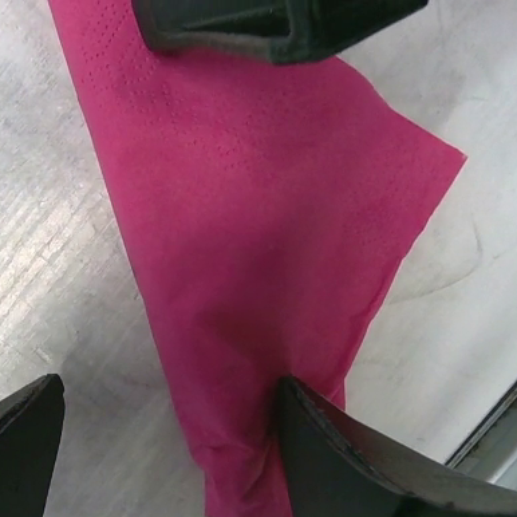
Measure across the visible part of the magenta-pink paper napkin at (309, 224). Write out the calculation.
True size ≈ 9.5 cm
Endpoints: (137, 278), (452, 181)
Size in the image = sqrt((452 - 137)^2 + (278 - 181)^2) = 330 px
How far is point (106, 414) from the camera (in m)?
0.159
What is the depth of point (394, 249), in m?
0.146
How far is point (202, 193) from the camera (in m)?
0.135
